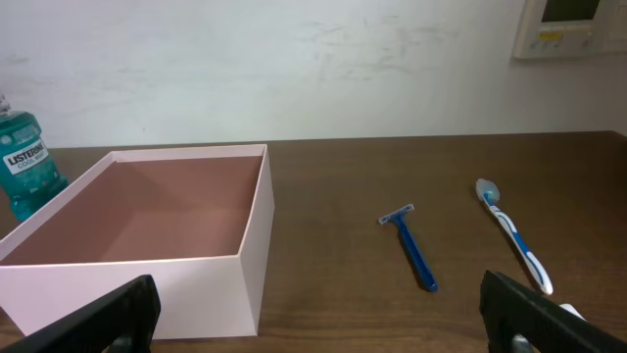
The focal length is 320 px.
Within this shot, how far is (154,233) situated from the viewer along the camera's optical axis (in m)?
0.393

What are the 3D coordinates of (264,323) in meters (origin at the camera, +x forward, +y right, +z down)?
(0.275, -0.040, 0.128)

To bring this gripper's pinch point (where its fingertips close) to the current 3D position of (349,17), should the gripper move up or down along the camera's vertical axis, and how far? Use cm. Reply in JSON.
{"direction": "up", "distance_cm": 29.5}

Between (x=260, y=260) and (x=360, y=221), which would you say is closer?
(x=260, y=260)

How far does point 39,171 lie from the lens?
420mm

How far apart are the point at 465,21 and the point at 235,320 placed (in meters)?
0.556

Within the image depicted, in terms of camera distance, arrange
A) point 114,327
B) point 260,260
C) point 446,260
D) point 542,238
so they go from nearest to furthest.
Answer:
point 114,327
point 260,260
point 446,260
point 542,238

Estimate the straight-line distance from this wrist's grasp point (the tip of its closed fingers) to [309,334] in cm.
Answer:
19.6

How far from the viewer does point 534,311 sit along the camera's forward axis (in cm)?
6.9

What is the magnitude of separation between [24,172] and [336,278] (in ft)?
1.368

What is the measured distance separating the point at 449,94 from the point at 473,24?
120mm

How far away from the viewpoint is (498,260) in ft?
1.077

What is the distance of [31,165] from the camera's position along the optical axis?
41.0 cm

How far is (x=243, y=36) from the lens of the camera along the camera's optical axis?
541 millimetres

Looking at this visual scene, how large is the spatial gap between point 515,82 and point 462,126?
0.115 meters

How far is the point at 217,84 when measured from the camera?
0.584 meters

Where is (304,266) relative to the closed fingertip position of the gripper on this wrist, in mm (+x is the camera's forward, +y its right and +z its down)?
(239, -7, 60)

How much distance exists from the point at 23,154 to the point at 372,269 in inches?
17.84

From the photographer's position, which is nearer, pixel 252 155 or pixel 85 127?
pixel 252 155

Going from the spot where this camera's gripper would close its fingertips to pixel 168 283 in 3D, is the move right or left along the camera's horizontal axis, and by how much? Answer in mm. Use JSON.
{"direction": "left", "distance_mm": 104}

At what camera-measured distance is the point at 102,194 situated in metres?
0.365

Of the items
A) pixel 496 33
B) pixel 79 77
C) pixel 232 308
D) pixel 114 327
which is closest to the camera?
pixel 114 327

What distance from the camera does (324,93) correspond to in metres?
0.588

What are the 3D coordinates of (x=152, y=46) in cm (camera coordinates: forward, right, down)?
(55.3, -27.7, -22.5)

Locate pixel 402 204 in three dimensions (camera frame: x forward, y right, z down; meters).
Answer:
(0.425, 0.122, 0.039)

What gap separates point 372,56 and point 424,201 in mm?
277

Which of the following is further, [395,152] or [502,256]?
[395,152]
